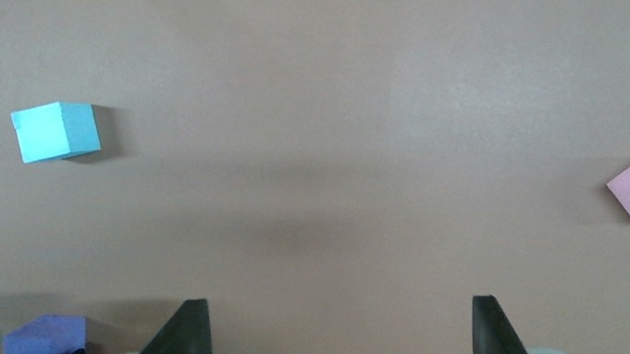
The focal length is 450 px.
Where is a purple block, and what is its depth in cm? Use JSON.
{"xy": [47, 339], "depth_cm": 52.8}
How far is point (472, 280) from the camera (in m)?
0.560
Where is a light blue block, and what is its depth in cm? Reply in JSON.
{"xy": [54, 132], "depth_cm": 51.2}
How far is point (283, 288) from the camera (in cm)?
57.4
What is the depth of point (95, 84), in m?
0.576
